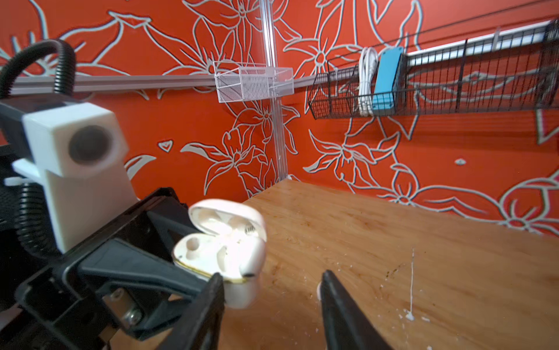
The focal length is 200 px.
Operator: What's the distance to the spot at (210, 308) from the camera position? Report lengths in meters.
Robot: 0.077
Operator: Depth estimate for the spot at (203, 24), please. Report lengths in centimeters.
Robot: 62.2
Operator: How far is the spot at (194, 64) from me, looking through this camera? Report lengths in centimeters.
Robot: 61.6
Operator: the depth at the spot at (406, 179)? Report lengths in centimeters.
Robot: 62.5
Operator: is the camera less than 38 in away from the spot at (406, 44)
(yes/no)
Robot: Yes.
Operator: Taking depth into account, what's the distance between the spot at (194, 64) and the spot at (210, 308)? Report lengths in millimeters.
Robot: 688
